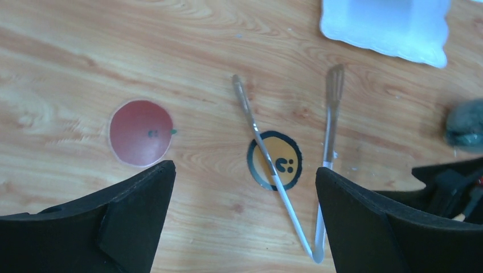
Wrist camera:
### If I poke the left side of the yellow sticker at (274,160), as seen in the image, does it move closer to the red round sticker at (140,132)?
no

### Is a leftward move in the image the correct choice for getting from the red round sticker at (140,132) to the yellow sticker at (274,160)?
no

